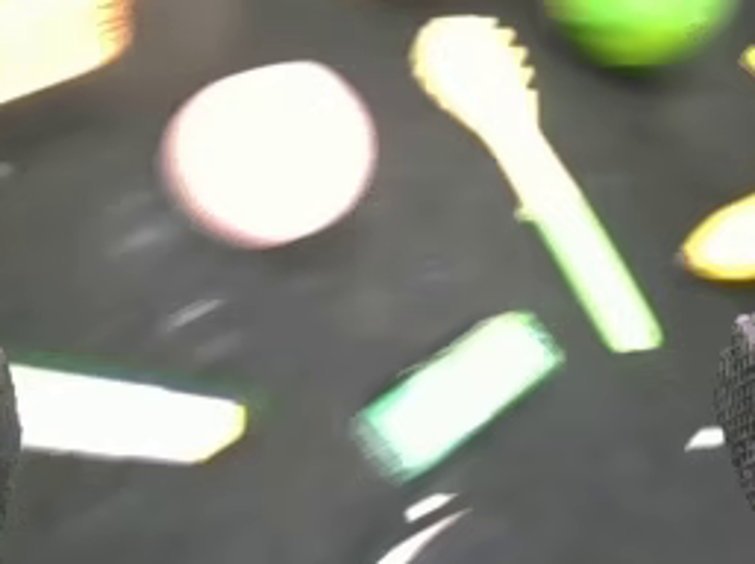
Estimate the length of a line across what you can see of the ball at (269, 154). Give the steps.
Physical span ~ 6.4 cm
Endpoints: (243, 75), (298, 240)
Span in the image = sqrt((298 - 243)**2 + (240 - 75)**2) = 174 px
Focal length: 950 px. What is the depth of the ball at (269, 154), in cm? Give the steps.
Depth = focal length * physical span / span in the image = 950 * 6.4 / 174 = 34.9 cm
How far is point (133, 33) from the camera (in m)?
0.394
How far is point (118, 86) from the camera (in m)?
0.381
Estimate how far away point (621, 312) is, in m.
0.425
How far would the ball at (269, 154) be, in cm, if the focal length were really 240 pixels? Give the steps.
Depth = focal length * physical span / span in the image = 240 * 6.4 / 174 = 8.8 cm
